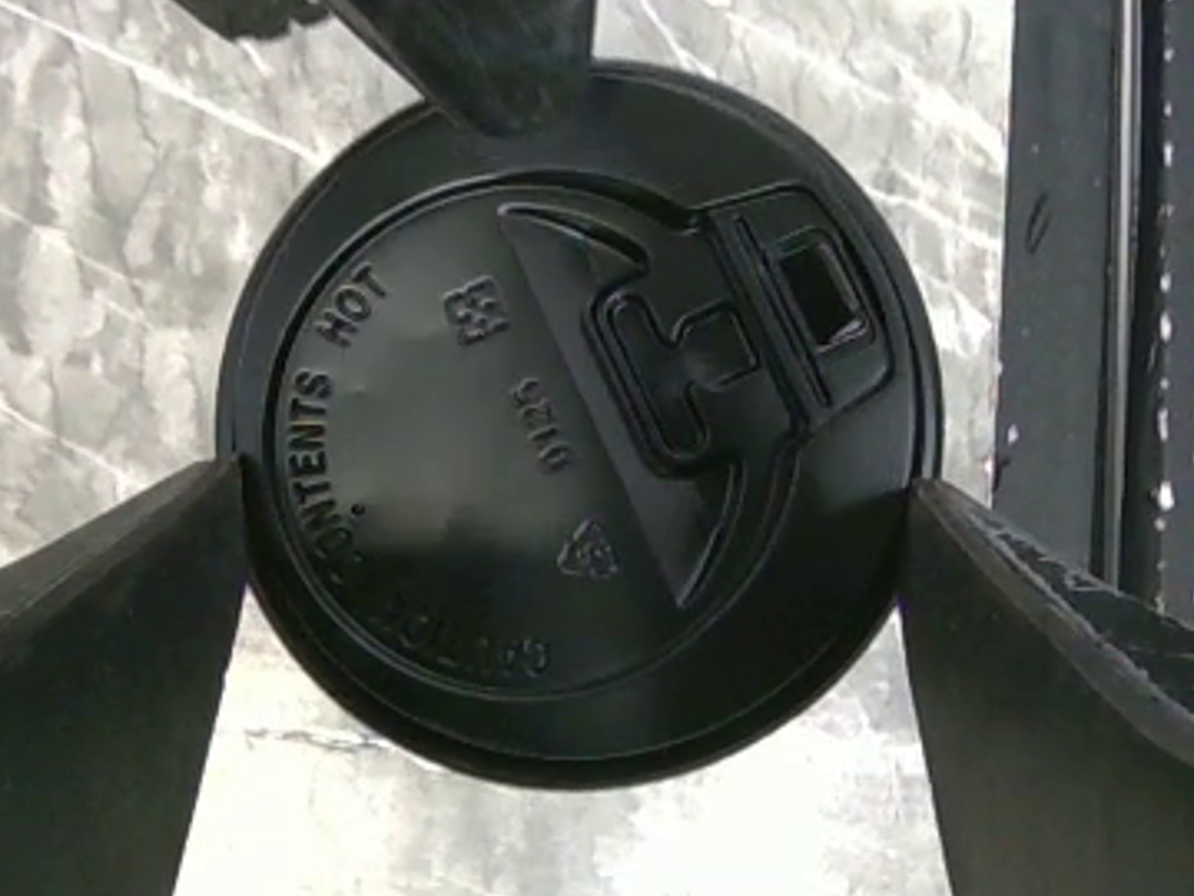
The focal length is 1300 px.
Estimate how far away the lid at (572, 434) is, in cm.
14.9
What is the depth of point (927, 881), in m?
0.275
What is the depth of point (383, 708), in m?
0.148
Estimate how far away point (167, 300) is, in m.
0.274
